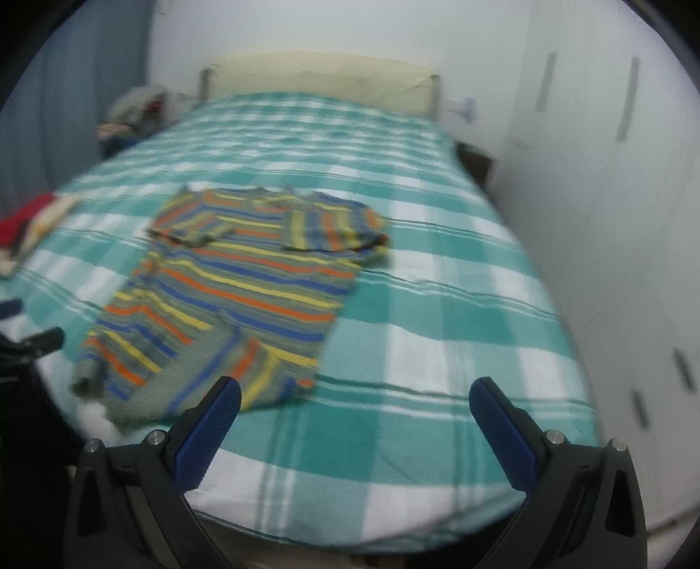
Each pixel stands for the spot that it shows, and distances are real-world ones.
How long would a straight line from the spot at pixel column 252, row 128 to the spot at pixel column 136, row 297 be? roughly 124.9 cm
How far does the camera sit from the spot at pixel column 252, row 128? It's roughly 112.6 cm from the lens.
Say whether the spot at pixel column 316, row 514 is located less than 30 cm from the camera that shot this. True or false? true
